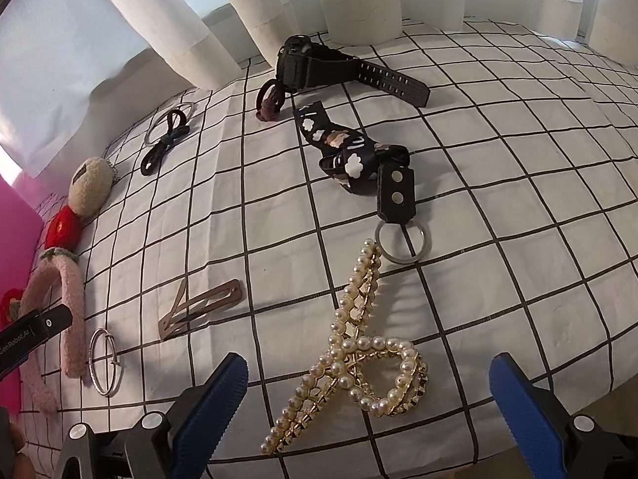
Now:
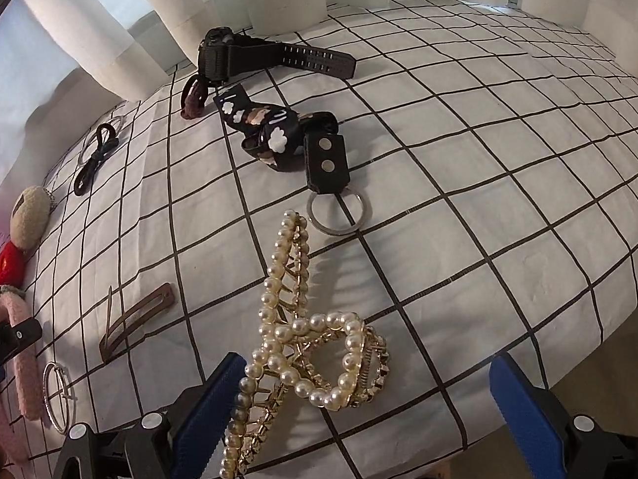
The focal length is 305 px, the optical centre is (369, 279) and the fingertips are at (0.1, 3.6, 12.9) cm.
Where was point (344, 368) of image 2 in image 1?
[395, 385]
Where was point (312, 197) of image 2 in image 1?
[380, 224]
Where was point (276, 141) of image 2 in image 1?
[352, 166]
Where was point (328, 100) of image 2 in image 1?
[401, 127]
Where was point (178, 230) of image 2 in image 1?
[249, 231]
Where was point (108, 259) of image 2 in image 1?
[175, 244]
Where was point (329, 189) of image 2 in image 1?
[396, 219]
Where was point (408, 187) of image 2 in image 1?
[465, 227]
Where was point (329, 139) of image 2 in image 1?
[401, 173]
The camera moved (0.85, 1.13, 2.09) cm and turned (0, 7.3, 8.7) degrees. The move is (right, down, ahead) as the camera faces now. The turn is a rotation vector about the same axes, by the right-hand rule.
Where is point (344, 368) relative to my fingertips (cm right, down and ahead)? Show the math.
Match in image 1: (395, 385)
Lens distortion: small
Corrected for the turn = (395, 385) rotated by (0, -7.3, -8.7) degrees = (372, 382)
Shift in x = 372 − 344 = 28 px
Pixels from centre = 372 − 369 = 3 px
Depth = (focal length × move right − pixels from centre × move ahead) ÷ shift = (305 × 0.85 − 3 × 2.09) ÷ 28 = (259.25 − 6.27) ÷ 28 = 252.98 ÷ 28 = 9.0 cm
Right of the camera = (x − centre x) × depth ÷ focal length = (344 − 369) × 9.0 ÷ 305 = -0.7 cm
Down from the camera = (y − centre y) × depth ÷ focal length = (368 − 279) × 9.0 ÷ 305 = 2.6 cm
Offset = (right, down, depth) − fingertips = (-0.7, 2.6, 9.0) − (0.1, 3.6, 12.9) = (-0.8, -1.0, -3.9) cm
Would the fingertips close on that exact spot? no
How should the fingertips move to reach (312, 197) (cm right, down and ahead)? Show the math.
Match in image 1: (380, 224)
Lens distortion: too large to triangulate
Estimated depth ≈ 14.4 cm
Right of the camera ≈ -2.8 cm
Down from the camera ≈ -4.0 cm
Offset = (right, down, depth) − fingertips = (-2.8, -4.0, 14.4) − (0.1, 3.6, 12.9) = (-2.9, -7.6, 1.5) cm
Would the fingertips close on that exact spot? no
